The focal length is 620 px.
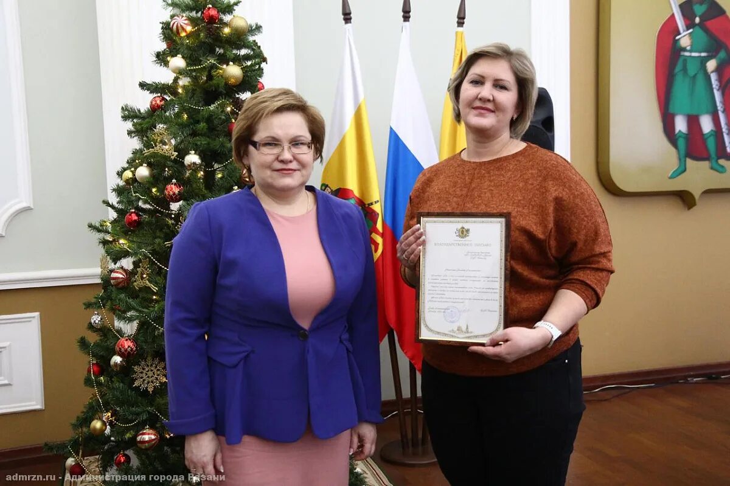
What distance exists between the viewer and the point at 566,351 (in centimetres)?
141

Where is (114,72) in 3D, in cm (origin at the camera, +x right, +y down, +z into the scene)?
(-115, -78, 285)

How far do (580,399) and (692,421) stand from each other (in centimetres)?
233

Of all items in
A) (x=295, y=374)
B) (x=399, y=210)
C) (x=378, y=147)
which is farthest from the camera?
(x=378, y=147)

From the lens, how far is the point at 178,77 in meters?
2.25

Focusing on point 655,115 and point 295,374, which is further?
point 655,115

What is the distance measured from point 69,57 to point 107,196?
67 centimetres

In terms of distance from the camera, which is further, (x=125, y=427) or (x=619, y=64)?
(x=619, y=64)

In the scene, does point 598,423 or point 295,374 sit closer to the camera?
point 295,374

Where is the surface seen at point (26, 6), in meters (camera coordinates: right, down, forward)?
(-1.55, -1.08, 2.85)

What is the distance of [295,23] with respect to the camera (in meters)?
3.24

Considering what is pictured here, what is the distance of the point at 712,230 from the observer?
13.5ft

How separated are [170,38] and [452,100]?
124 centimetres

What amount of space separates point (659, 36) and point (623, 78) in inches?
14.6

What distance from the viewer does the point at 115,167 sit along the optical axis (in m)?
2.88

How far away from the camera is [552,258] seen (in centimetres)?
137

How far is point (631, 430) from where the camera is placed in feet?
10.5

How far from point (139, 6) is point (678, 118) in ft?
10.4

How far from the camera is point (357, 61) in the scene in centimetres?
296

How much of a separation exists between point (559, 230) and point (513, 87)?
346mm

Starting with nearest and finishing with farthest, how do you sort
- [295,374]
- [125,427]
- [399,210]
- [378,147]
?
[295,374]
[125,427]
[399,210]
[378,147]

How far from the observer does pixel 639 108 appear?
381cm

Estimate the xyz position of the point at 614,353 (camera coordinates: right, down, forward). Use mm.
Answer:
(1586, 705, 3969)
